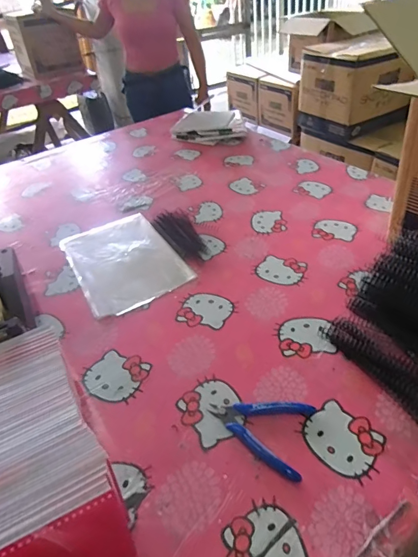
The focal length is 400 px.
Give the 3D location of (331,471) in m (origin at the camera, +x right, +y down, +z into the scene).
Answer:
(0.130, 0.201, 0.457)

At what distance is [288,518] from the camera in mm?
432

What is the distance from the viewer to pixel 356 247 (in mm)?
727

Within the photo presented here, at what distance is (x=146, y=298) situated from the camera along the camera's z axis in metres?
0.669

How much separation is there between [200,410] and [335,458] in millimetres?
162

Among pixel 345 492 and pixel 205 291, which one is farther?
pixel 205 291

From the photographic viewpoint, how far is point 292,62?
6.857 ft

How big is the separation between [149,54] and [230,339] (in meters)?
1.605

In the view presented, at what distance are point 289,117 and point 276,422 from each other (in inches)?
79.44

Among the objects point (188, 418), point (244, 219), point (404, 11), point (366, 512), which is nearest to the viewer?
point (366, 512)

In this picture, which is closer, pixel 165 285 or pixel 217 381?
pixel 217 381

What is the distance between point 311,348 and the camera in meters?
0.572

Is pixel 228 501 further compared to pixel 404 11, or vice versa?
pixel 404 11

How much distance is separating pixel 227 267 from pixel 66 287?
284 millimetres

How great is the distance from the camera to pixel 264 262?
2.346ft

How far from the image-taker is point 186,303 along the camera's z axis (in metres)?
0.655

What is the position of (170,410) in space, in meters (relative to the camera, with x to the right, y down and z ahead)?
(-0.048, 0.160, 0.523)

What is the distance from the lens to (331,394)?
52.1cm

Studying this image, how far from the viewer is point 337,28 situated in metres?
1.912

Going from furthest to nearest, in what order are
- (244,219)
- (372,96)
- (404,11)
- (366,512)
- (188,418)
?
(372,96), (244,219), (404,11), (188,418), (366,512)

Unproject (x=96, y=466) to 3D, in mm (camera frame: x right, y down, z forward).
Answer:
(-105, 173, 403)

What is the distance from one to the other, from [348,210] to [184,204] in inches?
13.88

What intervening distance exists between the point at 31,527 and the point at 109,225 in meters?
0.565
